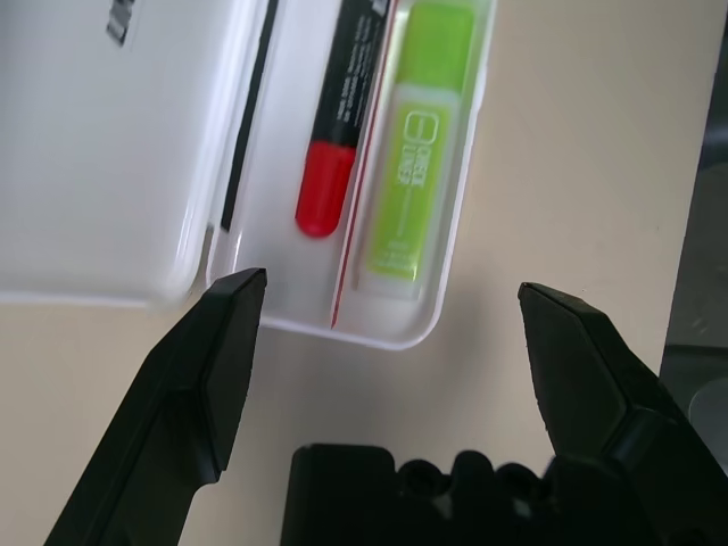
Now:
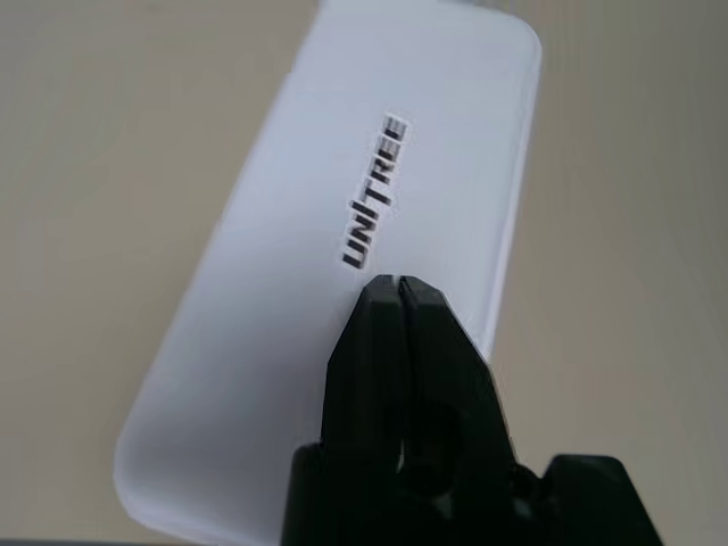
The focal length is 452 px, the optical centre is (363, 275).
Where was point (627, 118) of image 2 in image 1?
out of view
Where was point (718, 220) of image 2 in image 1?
[685, 35]
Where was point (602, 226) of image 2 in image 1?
[573, 57]
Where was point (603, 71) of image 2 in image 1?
out of view
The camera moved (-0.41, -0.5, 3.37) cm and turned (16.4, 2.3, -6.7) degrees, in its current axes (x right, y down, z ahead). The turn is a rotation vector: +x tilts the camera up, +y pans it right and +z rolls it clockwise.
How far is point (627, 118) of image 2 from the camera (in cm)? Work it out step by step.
Same point in image 1: out of view, so can't triangulate
Estimated depth ≈ 17.7 cm
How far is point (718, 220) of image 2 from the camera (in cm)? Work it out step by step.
Same point in image 1: (685, 35)
Lens distortion: small
Without the rotation = (685, 35) rotated by (-16.4, -2.3, 6.7) degrees = (648, 219)
Shift in x = 648 − 718 = -70 px
Pixels from centre = 648 − 363 = 285 px
Depth = (focal length × move right − pixels from centre × move ahead) / shift = (452 × (-0.41) − 285 × 3.37) / (-70) = (-185.32 − 960.45) / (-70) = -1145.77 / (-70) = 16.4 cm
